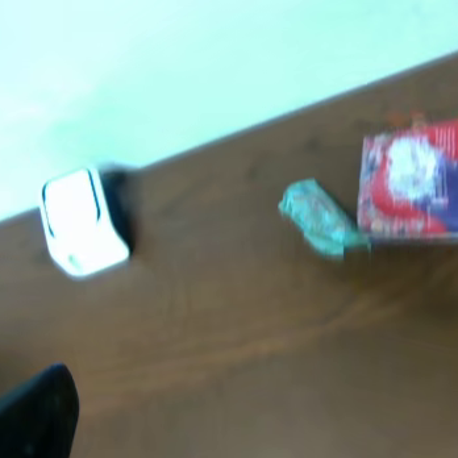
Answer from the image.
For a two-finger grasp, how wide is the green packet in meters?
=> 0.054
